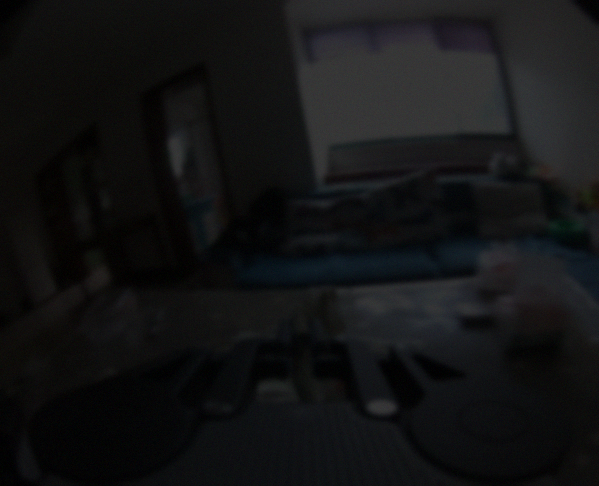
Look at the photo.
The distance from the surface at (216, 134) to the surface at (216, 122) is 0.11 m.
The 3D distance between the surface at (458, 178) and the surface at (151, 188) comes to 2.81 m.
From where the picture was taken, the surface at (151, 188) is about 2.52 m away.
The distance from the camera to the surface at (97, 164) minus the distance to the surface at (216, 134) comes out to 0.61 m.
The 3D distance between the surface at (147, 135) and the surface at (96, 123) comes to 0.99 m.
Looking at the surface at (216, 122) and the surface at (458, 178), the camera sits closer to the surface at (458, 178).
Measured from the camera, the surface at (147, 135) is 2.30 m away.
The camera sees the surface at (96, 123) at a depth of 2.38 m.
